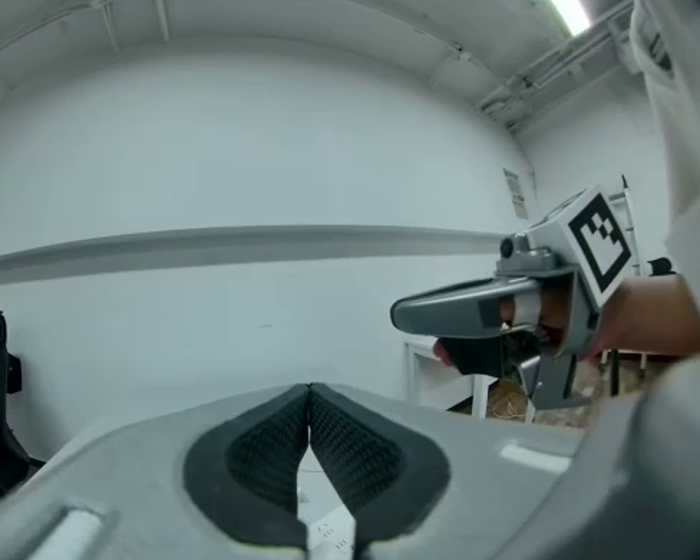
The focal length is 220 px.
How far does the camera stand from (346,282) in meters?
1.295

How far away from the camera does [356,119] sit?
1.290m

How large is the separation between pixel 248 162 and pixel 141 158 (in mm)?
596

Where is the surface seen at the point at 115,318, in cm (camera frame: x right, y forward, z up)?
(-120.0, 71.8, -20.3)

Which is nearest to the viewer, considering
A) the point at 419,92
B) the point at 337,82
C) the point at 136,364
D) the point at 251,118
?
the point at 136,364

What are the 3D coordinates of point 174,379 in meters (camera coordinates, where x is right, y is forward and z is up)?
(-0.880, 0.824, -0.525)

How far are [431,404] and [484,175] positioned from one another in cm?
205.0

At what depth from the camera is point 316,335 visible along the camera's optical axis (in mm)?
1185

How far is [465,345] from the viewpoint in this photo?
16.8 centimetres

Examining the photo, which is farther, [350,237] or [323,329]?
[350,237]

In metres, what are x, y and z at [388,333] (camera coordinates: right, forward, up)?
(0.247, 1.377, -0.342)

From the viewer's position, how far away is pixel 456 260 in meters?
1.732

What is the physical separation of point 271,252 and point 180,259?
0.502 meters

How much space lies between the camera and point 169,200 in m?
0.785

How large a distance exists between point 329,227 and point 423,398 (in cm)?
136.9

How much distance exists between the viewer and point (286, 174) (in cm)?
104.8

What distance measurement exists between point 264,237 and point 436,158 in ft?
4.742

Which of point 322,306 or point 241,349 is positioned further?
point 322,306

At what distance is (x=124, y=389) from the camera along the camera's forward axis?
68.4 cm

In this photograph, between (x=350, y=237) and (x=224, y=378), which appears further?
(x=350, y=237)

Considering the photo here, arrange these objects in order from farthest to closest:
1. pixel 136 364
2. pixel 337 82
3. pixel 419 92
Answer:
1. pixel 419 92
2. pixel 337 82
3. pixel 136 364

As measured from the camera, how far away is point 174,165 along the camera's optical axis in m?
0.796

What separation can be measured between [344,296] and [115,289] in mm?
1304
